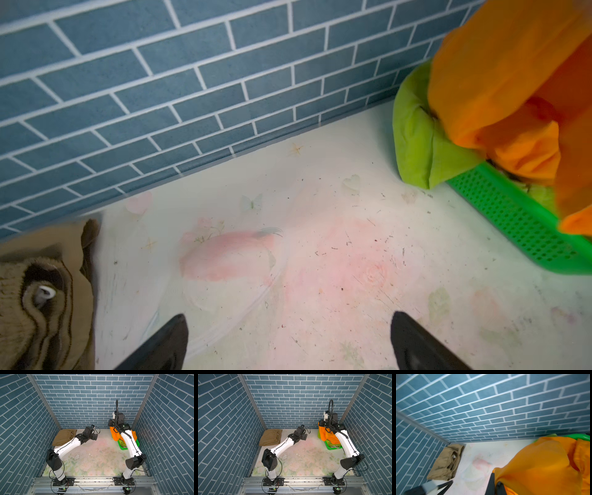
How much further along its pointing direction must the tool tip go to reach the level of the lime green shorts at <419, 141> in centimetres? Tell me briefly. Estimated 26.2 cm.
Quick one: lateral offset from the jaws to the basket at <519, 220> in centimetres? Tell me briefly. Just about 32.5 cm to the right.
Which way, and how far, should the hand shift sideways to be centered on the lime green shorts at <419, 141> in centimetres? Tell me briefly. Probably 20.8 cm to the right.
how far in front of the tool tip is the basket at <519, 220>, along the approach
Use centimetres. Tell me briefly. Approx. 18.2 cm.
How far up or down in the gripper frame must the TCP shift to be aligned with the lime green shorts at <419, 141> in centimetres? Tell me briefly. Go 2.0 cm up.
